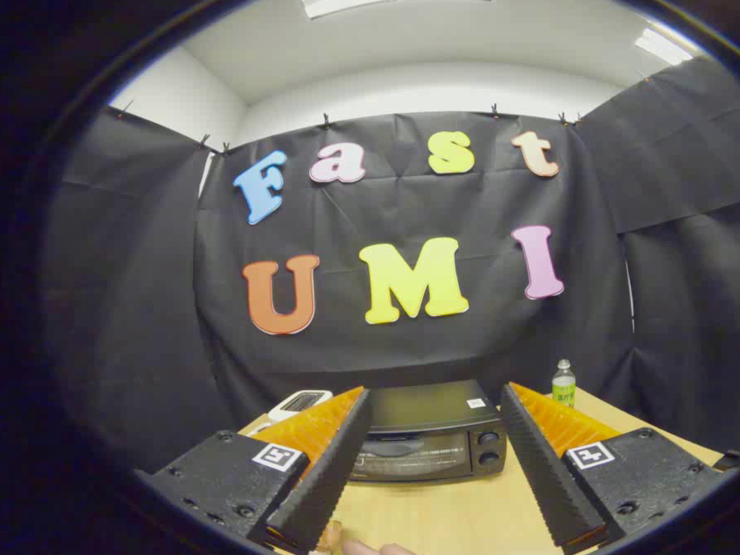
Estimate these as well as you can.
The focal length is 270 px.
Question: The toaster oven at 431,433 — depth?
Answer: 0.355 metres

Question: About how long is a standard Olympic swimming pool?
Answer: A standard Olympic swimming pool is 50 metres long.

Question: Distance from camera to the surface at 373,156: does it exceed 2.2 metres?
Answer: Nope

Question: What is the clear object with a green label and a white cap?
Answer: A plastic bottle

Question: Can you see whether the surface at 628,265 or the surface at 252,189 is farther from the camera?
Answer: The surface at 252,189

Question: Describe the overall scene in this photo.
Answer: A gripper with two black and orange jaws faces a light wooden table holding a black toaster oven, a bottle and a white item. Behind the table, black cloth covers the walls, with large colourful letters spelling "Fast UMI". Part of a hand is visible at the bottom edge.

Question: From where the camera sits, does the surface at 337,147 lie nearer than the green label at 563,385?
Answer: Nope

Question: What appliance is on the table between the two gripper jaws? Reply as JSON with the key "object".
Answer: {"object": "toaster oven"}

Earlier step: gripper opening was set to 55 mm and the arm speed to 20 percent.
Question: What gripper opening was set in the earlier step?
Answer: 55 mm

